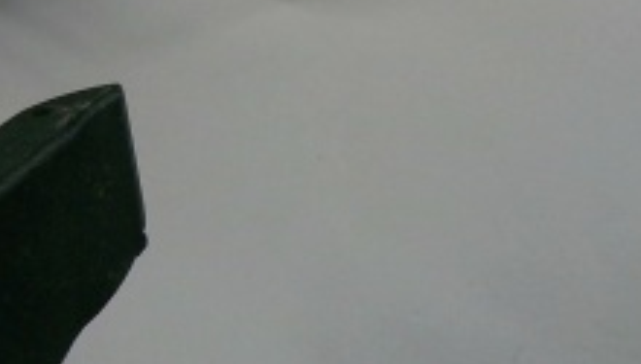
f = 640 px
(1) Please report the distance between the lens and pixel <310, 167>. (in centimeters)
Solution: 23
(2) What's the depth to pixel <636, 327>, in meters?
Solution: 0.16
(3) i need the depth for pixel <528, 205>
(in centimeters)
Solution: 19
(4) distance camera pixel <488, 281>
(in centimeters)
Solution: 18
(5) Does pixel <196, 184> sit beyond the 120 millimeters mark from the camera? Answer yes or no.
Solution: yes
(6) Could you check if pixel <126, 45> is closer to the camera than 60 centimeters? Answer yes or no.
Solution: yes
